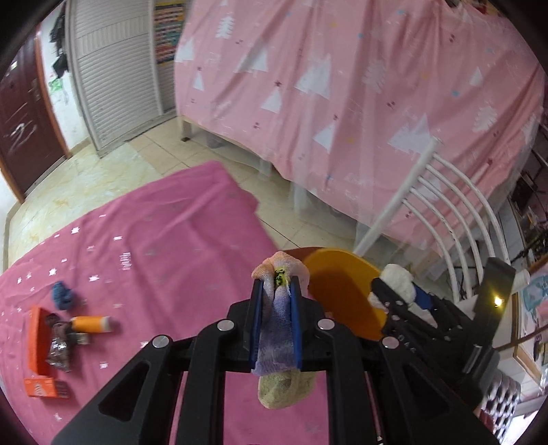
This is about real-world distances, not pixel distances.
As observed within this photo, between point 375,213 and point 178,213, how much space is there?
85.2 centimetres

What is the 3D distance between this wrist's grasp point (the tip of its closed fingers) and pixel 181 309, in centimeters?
11.0

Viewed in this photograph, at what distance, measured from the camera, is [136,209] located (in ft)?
0.761

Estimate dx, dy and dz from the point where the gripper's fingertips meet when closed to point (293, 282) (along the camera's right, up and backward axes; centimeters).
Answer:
(1.0, 0.8, 1.9)

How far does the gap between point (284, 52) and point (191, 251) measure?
40.25 inches

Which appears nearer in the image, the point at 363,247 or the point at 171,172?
the point at 363,247

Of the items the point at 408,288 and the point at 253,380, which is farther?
the point at 408,288

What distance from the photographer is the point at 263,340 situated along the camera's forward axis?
0.093 meters

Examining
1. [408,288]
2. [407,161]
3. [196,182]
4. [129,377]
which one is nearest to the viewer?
[129,377]

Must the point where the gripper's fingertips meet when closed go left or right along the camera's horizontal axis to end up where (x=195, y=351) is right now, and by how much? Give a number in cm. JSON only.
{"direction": "left", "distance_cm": 2.8}

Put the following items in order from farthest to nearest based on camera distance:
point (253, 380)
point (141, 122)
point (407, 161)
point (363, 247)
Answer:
1. point (141, 122)
2. point (407, 161)
3. point (363, 247)
4. point (253, 380)

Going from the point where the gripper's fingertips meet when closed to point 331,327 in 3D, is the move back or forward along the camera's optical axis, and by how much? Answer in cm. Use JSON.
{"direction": "back", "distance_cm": 5.4}

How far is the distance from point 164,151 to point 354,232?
155.5cm

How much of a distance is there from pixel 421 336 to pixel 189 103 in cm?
164.0

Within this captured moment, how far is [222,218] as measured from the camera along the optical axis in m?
0.242

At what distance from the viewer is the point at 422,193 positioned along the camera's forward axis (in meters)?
0.735

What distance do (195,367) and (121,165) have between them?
1.889 meters

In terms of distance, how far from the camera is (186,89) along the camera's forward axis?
3.711ft

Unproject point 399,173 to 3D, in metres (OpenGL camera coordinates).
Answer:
(0.556, 0.270, -0.798)

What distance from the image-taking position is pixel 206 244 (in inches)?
8.73

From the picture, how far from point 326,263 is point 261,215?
0.845m

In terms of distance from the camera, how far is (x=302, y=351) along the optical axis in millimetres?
69

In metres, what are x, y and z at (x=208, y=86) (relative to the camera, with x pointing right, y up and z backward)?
(-0.421, 0.913, -1.029)

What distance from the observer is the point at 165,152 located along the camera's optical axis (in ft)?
4.768

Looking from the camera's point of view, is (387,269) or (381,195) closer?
(387,269)

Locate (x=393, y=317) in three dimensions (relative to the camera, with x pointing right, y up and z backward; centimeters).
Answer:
(10.1, -7.2, -14.9)

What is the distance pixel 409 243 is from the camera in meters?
0.826
